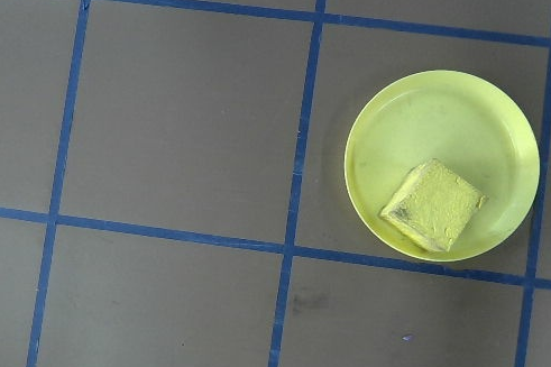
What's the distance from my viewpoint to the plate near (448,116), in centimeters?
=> 51.1 centimeters
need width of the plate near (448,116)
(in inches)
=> 7.2 inches
